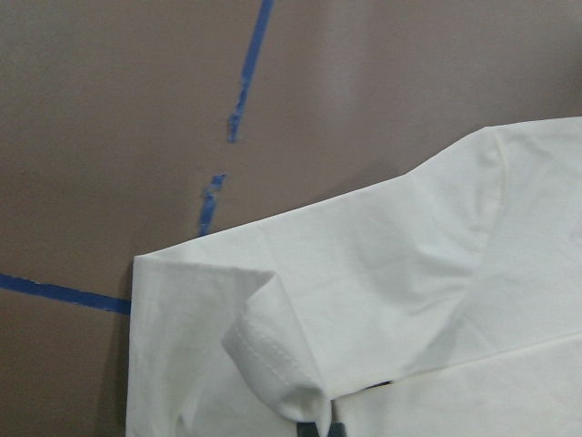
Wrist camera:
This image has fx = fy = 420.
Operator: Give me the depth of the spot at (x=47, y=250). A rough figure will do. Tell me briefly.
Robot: Around 309 mm.
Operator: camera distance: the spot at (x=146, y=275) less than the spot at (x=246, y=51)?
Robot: Yes
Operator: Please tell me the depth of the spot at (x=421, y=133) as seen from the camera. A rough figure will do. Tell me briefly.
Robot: 372 mm.
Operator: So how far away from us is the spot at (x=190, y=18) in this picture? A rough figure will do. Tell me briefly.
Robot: Somewhere near 369 mm.
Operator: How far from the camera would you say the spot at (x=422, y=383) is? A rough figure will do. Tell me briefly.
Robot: About 321 mm from the camera.
